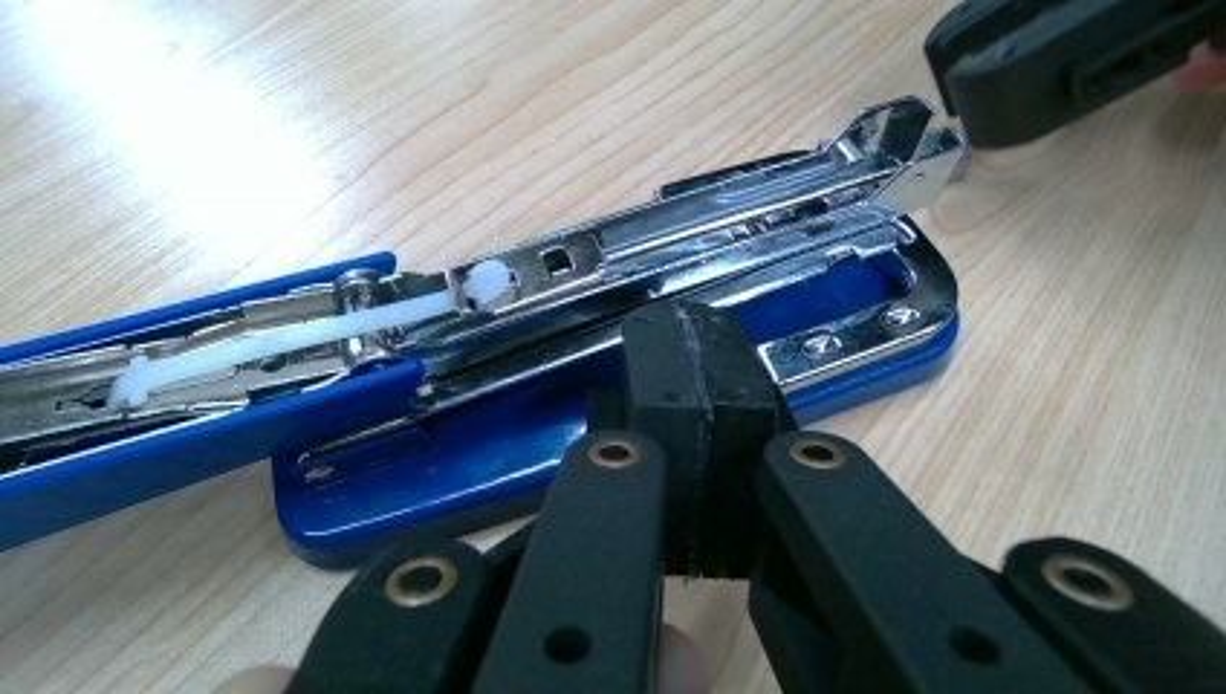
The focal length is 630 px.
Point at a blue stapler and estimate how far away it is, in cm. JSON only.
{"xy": [368, 371], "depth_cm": 9.3}
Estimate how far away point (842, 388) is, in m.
0.116
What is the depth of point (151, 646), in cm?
10.0
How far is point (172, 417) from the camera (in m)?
0.088
